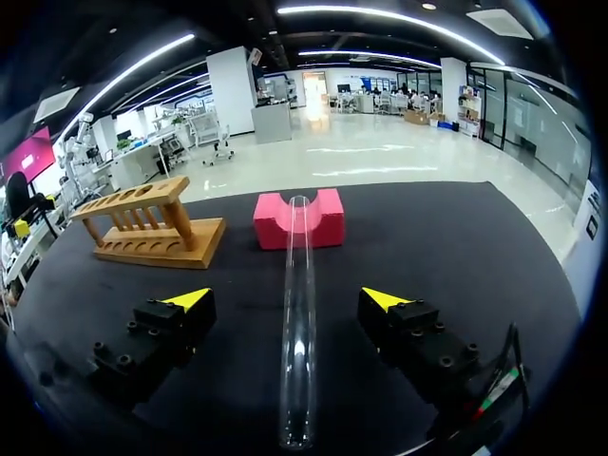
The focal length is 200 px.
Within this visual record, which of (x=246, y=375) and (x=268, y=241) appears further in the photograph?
(x=268, y=241)

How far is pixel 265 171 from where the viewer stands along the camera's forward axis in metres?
2.506

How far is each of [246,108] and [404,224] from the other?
16.833ft

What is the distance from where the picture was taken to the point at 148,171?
123.80 inches

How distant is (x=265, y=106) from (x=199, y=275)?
12.417ft

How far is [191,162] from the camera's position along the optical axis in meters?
3.457

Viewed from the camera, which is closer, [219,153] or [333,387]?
[333,387]

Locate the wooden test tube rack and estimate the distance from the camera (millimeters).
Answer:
(151, 223), 221 millimeters

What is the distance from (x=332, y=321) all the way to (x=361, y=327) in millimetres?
21

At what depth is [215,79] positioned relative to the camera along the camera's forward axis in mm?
3816

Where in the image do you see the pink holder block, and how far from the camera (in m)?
(272,228), 0.179 m

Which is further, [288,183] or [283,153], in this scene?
[283,153]

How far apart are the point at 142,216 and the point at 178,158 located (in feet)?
14.332

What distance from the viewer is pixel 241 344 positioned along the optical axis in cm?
11.8

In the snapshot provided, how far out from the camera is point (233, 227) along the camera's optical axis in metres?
0.231

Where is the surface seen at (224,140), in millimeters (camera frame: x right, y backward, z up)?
(-1121, -3023, 1348)

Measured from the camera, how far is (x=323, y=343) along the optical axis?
114 mm

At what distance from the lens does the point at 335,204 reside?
177mm

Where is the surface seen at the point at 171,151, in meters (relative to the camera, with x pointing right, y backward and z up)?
(-2.425, -3.345, 1.401)
